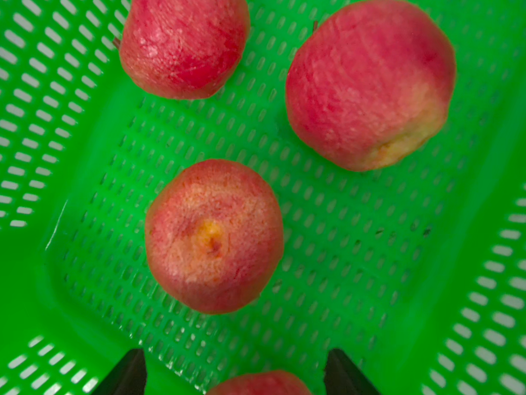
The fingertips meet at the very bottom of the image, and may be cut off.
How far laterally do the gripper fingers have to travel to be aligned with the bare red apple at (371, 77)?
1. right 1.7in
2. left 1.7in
1. right 1.7in
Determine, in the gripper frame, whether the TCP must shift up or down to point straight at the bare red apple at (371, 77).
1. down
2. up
2. up
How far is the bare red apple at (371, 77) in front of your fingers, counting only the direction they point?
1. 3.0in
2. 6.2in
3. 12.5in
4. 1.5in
4. 1.5in
